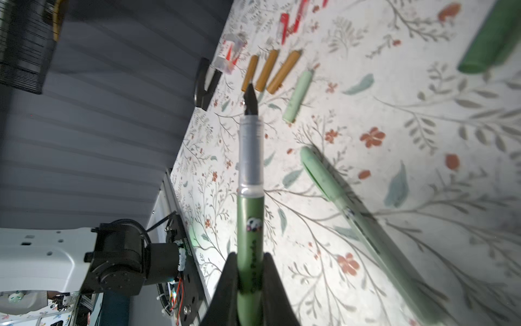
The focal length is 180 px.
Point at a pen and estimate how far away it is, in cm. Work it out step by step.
Position in the image: (250, 196)
Endpoints: (237, 204), (264, 204)
Apparent size = 264 - 237 = 27 px
True size ≈ 1.1 cm
Depth = focal length · true size / apparent size = 180 · 1.1 / 27 = 7.3 cm
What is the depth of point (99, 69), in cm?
43.2
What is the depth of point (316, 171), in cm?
16.6
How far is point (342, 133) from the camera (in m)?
0.168
